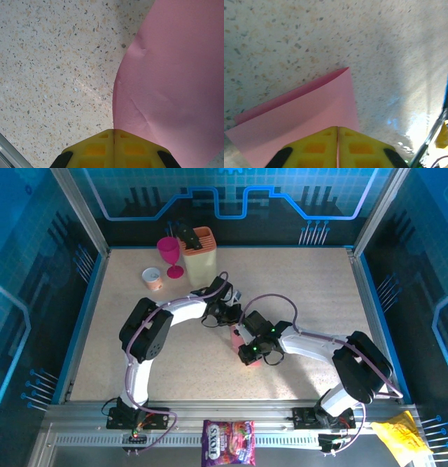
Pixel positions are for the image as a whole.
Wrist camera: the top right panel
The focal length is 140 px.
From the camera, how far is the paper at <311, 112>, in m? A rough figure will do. 0.11
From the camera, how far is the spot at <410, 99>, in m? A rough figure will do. 0.26
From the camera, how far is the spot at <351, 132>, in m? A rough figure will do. 0.08
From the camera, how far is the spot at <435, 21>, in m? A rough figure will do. 0.27
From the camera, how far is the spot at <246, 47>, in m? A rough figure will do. 0.08
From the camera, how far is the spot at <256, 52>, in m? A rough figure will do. 0.08
